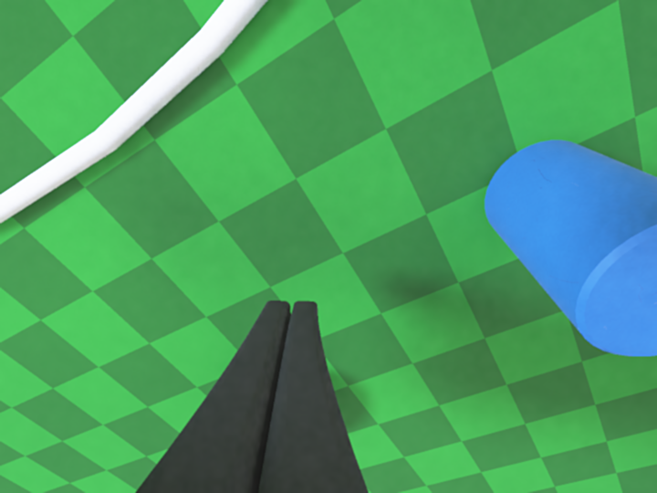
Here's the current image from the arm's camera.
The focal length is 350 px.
Query: For this image, determine the depth of the cylinder located at (584, 238).
Result: ~6.9 cm
Query: Say whether the point at (484, 402) sits closer to the lens than the point at (516, 195) does. Reply YES or NO.
Result: NO
Query: For this photo, is the point at (512, 456) or the point at (352, 256) closer to the camera?
Result: the point at (352, 256)
